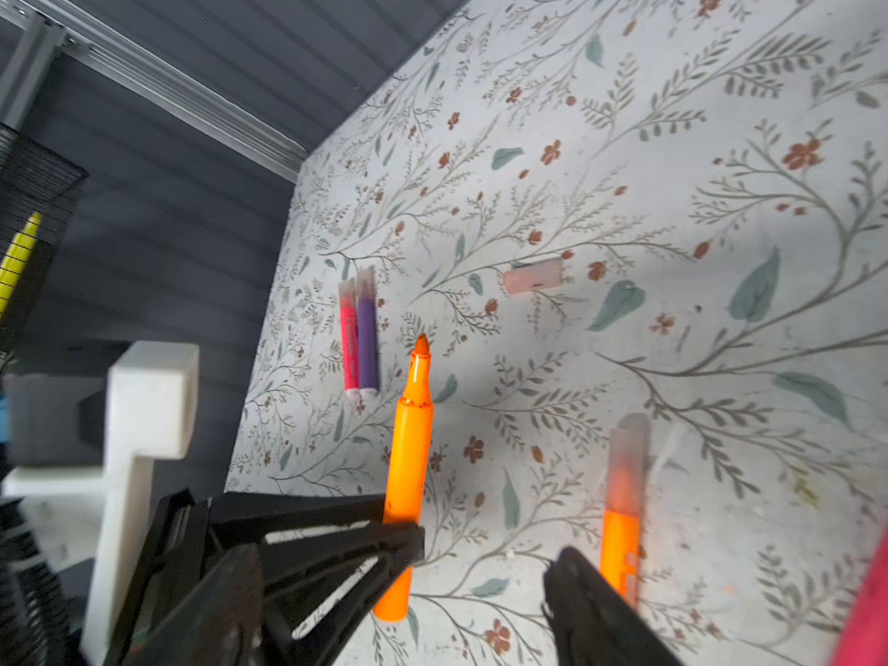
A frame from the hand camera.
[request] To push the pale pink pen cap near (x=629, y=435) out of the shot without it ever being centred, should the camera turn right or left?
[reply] left
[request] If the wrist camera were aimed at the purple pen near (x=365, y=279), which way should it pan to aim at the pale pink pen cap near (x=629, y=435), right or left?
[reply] right
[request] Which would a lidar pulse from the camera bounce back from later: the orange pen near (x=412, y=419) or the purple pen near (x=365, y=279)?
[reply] the purple pen
